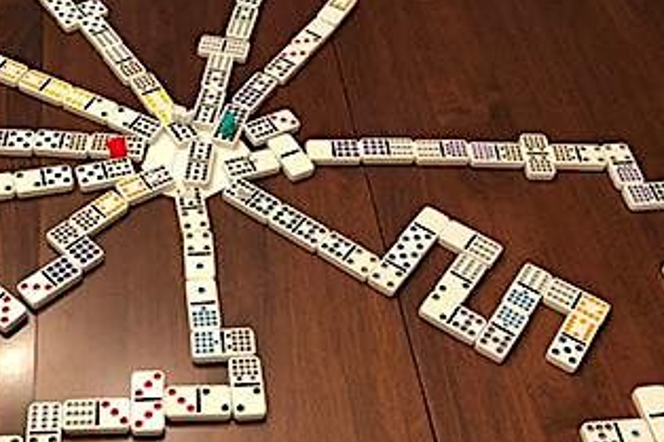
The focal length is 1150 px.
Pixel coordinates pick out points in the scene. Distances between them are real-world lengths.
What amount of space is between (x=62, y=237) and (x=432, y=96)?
469mm

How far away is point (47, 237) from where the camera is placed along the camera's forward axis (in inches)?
45.0

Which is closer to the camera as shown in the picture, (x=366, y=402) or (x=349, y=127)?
(x=366, y=402)

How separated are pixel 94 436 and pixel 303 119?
46cm

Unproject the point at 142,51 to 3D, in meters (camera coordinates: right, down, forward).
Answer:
(-0.23, -0.20, 1.35)

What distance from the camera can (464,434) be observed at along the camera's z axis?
3.41ft

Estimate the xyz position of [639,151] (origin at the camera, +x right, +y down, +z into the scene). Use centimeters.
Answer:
(34, -8, 132)

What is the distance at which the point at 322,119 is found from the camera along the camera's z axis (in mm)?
1303

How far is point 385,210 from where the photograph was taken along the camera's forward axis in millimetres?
1221

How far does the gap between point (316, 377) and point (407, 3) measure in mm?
596

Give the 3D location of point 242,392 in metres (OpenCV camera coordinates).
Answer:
(-0.08, 0.15, 1.04)

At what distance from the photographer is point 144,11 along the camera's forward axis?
1.41 metres

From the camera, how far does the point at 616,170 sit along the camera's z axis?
1.28 metres

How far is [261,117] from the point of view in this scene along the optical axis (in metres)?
1.29

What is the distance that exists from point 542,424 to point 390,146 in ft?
1.16

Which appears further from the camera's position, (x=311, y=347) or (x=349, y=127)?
(x=349, y=127)

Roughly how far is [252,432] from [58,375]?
0.19 meters

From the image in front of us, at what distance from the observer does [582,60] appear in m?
1.42

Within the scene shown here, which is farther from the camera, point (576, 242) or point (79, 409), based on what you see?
point (576, 242)

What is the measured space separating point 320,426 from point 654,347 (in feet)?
1.11

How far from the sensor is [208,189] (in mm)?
1221
